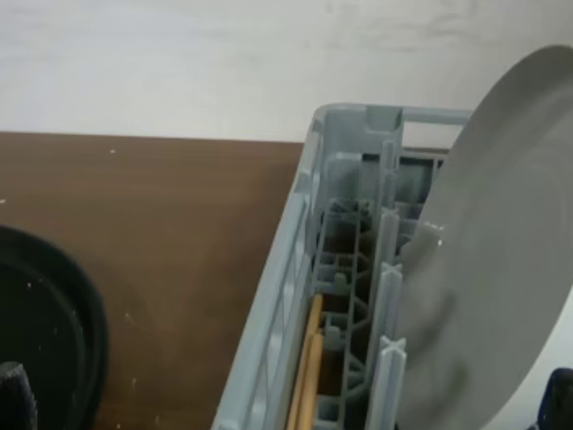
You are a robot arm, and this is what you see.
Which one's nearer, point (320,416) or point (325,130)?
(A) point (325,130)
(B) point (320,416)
B
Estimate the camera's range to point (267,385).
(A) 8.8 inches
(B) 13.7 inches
A
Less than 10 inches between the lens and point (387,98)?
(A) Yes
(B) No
B
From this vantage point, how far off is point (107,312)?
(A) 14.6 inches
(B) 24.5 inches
A
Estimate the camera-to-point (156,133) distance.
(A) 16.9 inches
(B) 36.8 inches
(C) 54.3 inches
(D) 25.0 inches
D
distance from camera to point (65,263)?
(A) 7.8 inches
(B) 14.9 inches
B
